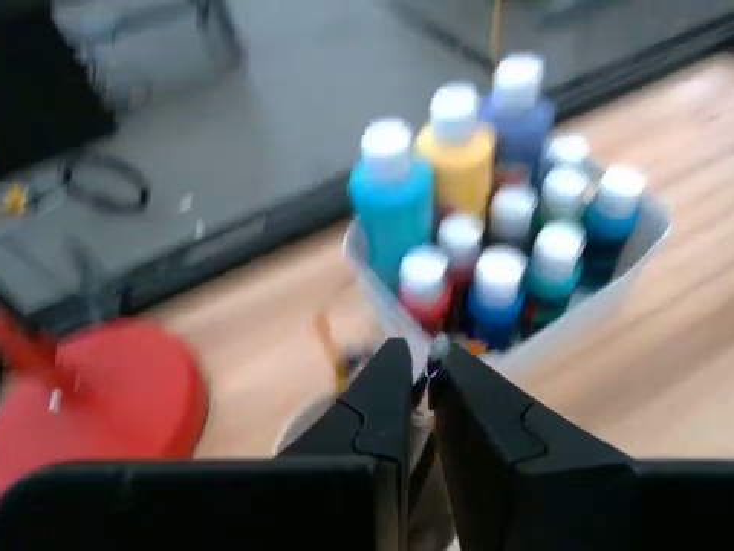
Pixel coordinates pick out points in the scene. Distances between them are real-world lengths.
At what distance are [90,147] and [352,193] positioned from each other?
7.517ft

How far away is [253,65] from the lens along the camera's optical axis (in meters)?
2.518

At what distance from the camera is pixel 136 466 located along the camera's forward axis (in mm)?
37

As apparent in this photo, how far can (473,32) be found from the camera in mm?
2505

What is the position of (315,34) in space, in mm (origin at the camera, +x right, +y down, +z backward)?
(-273, -1291, -2664)

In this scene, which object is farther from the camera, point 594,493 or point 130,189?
point 130,189

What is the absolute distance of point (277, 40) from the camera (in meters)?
2.666

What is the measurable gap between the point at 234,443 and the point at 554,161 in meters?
0.298

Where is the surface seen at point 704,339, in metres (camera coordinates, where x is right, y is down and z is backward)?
(0.248, 0.047, -0.356)

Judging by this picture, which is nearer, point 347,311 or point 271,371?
point 271,371

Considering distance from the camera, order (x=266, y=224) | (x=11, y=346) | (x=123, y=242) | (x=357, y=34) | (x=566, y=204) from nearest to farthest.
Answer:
(x=11, y=346)
(x=566, y=204)
(x=266, y=224)
(x=123, y=242)
(x=357, y=34)

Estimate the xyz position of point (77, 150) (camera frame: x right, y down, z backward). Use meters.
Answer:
(-1.258, -0.541, -2.168)

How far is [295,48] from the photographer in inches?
102.23

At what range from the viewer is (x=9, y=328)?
26.9 centimetres

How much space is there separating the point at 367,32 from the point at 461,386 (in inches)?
112.37

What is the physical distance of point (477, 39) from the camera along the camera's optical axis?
2.466m

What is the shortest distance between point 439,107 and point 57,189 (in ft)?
7.058

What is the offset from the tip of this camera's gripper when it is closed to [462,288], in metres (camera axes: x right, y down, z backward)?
(0.050, -0.012, -0.211)

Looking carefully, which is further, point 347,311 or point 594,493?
point 347,311

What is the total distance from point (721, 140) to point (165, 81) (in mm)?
2556

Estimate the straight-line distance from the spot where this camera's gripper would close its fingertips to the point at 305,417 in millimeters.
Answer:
129

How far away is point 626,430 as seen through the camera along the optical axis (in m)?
0.320

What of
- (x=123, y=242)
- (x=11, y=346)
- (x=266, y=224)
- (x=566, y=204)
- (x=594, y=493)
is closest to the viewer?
(x=594, y=493)

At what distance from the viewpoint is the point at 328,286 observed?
427mm

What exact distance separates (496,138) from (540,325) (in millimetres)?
127

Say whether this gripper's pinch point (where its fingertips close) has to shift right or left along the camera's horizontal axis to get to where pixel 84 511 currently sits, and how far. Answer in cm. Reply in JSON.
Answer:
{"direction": "left", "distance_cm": 3.3}

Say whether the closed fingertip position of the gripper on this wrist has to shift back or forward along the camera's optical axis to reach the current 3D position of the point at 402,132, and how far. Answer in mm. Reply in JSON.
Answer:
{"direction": "forward", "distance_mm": 167}
